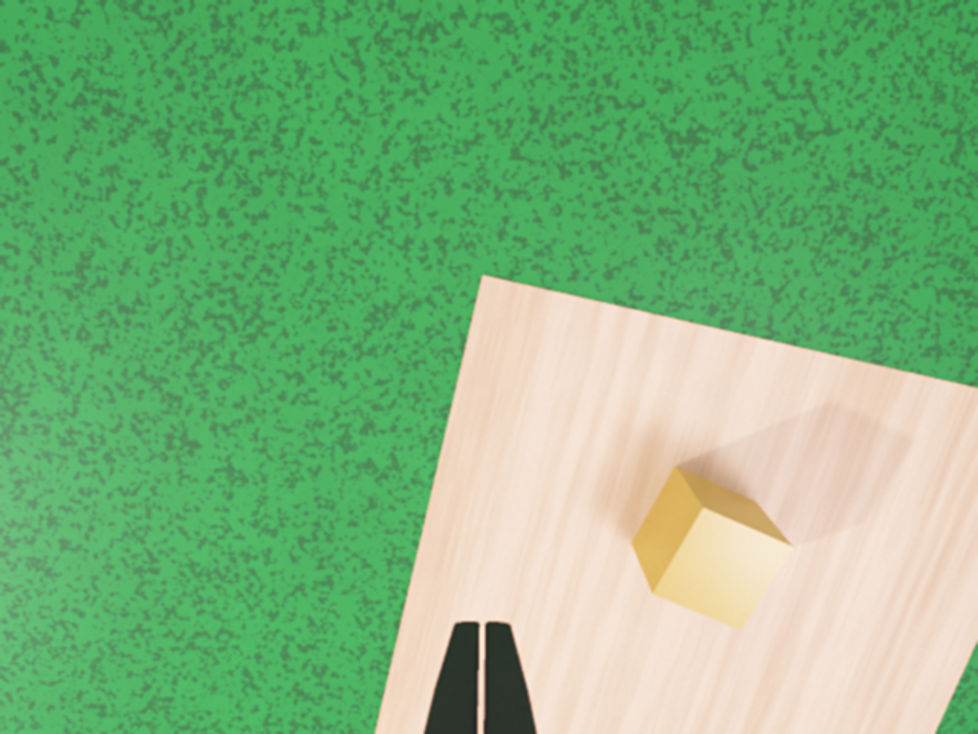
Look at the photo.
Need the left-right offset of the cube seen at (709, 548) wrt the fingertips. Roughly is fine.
Right by 4 inches
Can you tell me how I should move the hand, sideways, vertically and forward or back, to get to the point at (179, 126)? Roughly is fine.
Left by 6 inches, then up by 4 inches, then forward by 10 inches
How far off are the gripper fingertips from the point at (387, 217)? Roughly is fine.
11 inches
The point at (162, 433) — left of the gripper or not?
Yes
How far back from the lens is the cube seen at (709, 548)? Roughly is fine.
15 inches
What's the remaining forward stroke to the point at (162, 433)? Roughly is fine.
10 inches
